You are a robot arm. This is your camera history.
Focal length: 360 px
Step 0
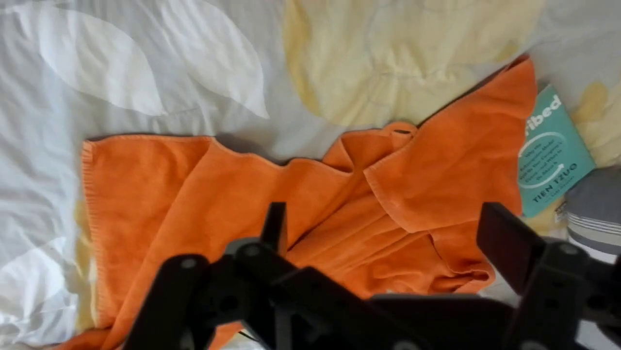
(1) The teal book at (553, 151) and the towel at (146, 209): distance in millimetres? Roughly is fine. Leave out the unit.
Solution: 709
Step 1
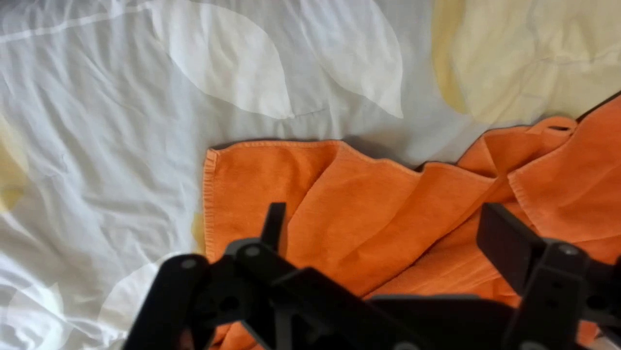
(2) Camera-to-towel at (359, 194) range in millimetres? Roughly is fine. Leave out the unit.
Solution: 462
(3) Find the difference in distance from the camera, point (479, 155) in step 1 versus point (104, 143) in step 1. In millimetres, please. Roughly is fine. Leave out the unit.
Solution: 63
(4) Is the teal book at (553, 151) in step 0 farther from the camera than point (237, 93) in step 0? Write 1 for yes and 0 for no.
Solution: 1
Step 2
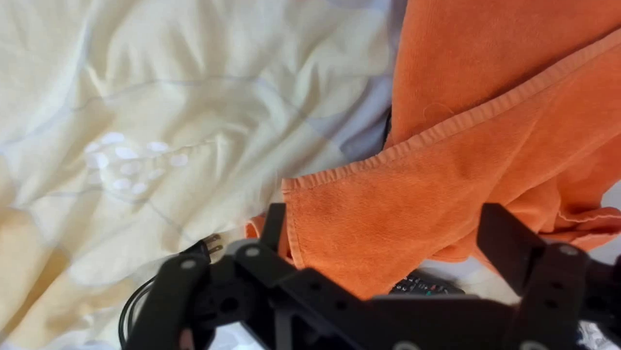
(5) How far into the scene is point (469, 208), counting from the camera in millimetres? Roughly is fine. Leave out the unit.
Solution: 289
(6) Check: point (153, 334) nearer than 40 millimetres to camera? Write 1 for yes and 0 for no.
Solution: 0
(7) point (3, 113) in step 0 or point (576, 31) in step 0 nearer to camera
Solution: point (3, 113) in step 0
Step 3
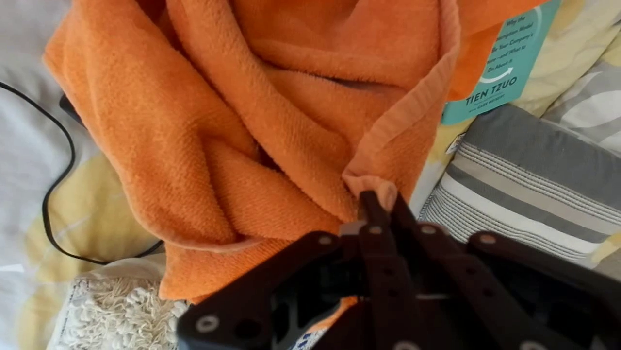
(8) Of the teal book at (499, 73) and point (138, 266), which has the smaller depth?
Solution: point (138, 266)
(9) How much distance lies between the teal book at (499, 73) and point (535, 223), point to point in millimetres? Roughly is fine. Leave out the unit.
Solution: 271
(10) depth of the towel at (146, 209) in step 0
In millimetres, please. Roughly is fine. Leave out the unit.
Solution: 534
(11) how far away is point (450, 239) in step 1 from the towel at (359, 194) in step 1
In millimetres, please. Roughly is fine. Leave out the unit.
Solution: 170
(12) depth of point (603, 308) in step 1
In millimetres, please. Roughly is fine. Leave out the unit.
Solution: 112
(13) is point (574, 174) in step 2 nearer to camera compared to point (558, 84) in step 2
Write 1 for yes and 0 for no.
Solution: 0
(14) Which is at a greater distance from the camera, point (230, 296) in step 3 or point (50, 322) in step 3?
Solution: point (50, 322) in step 3
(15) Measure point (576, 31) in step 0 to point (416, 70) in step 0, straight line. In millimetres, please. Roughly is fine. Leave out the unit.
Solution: 273
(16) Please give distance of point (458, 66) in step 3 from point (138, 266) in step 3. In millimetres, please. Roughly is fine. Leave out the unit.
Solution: 455
